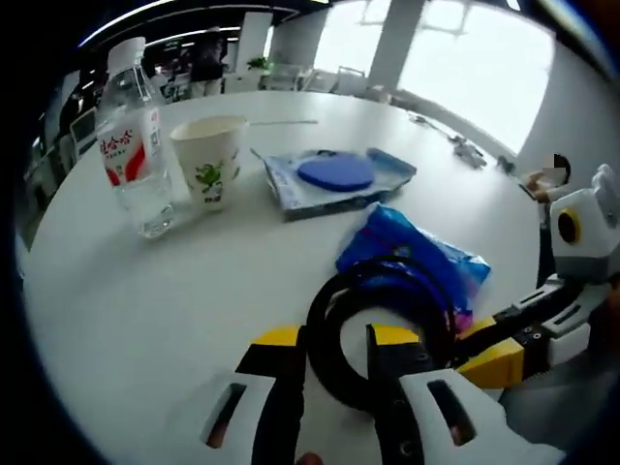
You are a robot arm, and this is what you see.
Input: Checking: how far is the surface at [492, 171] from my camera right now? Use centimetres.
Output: Looks like 66.8 centimetres.
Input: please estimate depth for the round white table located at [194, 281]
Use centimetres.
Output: 12.8 centimetres, roughly.
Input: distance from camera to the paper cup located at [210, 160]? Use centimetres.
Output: 13.6 centimetres or so.
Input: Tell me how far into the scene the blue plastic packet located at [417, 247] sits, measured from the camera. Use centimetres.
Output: Close to 15.9 centimetres.
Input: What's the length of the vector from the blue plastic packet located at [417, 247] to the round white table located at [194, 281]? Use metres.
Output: Approximately 0.179 metres.
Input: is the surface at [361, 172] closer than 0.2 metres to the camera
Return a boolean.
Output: False
